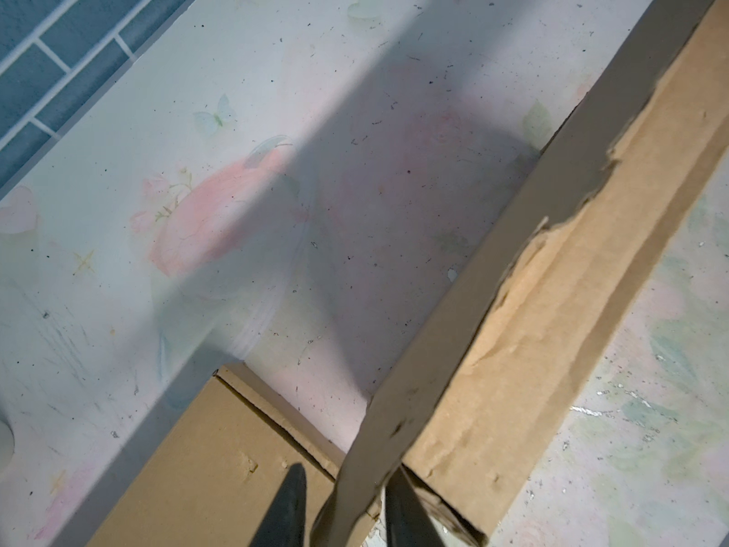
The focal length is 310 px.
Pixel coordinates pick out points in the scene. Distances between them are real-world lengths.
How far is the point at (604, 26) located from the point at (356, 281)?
14.2 in
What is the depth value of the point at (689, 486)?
10.8 in
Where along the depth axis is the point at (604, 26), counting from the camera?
14.2 in
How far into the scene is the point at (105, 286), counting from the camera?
11.5 in
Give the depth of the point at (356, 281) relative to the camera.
11.8 in
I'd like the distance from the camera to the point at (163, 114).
13.0 in
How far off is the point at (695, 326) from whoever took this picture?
11.9 in
